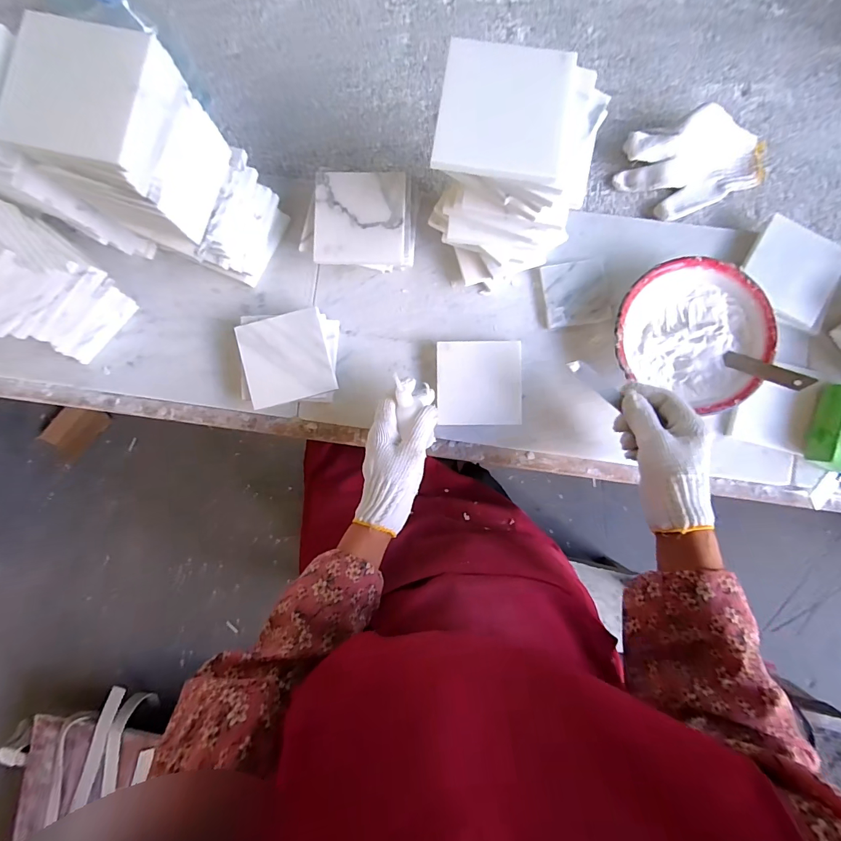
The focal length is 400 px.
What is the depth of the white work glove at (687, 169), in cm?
48.9
